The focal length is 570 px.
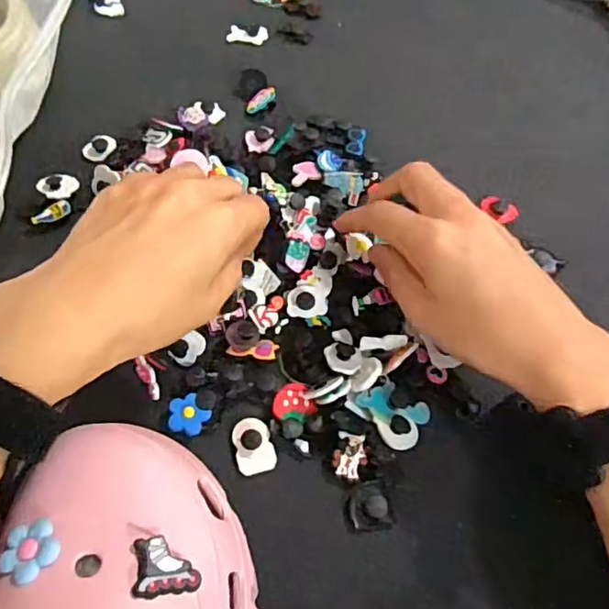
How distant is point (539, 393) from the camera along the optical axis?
0.270 metres

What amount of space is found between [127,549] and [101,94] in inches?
14.62

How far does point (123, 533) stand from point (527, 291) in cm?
21.1

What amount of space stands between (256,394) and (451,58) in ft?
1.165

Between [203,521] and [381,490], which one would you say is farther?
[381,490]

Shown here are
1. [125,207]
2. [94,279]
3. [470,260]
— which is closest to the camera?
[94,279]

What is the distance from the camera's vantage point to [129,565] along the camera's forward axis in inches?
8.55

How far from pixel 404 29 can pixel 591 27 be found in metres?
0.165

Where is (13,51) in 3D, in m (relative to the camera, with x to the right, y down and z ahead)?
(-0.199, -0.173, 0.380)

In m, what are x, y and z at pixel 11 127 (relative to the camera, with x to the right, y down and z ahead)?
(-0.202, -0.121, 0.383)

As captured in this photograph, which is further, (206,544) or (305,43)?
(305,43)

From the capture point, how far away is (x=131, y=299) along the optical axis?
0.234 meters

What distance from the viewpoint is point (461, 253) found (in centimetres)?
28.6

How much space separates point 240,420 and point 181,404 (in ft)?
0.117

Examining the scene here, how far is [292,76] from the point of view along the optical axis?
1.572 feet

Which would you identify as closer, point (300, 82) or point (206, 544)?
point (206, 544)

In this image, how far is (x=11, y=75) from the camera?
38.1 centimetres

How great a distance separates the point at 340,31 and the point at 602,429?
1.275 feet

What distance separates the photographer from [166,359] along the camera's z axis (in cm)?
34.7

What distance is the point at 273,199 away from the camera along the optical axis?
388 mm

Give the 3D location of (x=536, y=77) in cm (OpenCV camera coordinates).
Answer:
(19.6, -19.3, 50.2)

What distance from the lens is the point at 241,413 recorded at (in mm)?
332

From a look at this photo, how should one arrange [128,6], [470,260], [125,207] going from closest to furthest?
1. [125,207]
2. [470,260]
3. [128,6]
